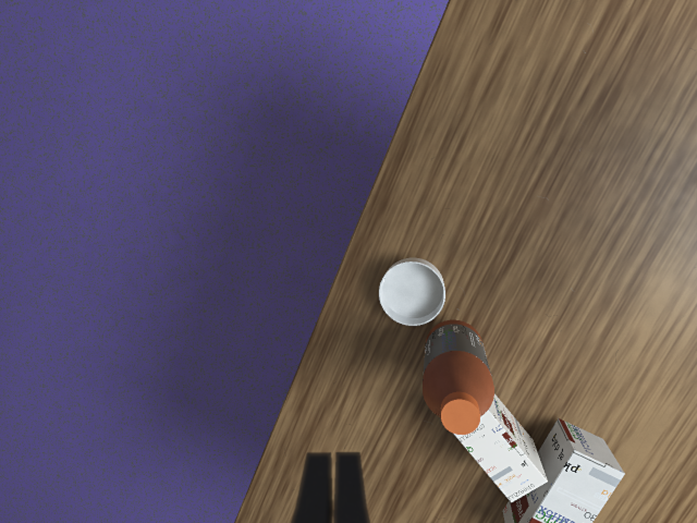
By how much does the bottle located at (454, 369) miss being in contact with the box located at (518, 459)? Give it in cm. 0.8
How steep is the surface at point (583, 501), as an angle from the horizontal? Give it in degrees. 0
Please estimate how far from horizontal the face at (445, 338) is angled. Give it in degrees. 90
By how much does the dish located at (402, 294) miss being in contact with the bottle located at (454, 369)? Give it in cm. 1.4
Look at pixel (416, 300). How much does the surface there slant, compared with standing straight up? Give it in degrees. 90
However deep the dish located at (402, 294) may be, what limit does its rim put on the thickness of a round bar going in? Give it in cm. 6.5
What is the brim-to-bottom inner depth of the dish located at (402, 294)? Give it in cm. 2.0
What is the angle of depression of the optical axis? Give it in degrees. 75
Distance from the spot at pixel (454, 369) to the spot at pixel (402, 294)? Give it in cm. 12.7
